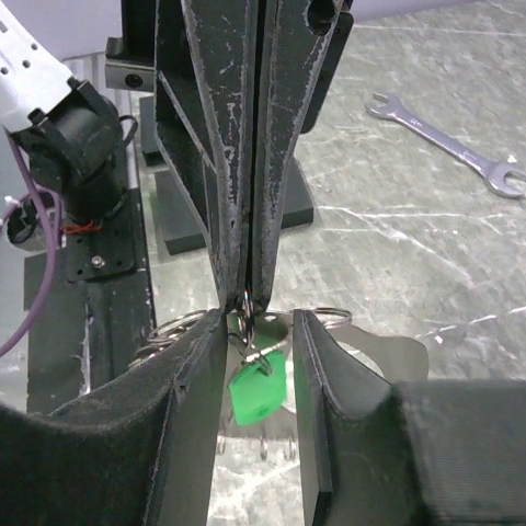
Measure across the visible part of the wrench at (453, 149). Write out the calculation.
True size ≈ 18.6 cm
Endpoints: (376, 104), (505, 179)
Size in the image = √((505 − 376)² + (179 − 104)²) = 149 px
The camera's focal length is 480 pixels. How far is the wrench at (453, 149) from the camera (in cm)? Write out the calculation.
Distance = focal length × true size / size in the image = 480 × 18.6 / 149 = 59.9 cm
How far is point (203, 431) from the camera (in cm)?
10.6
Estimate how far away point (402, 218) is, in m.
0.517
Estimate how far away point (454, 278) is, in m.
0.474
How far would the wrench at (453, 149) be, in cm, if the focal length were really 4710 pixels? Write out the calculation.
Distance = focal length × true size / size in the image = 4710 × 18.6 / 149 = 588.0 cm
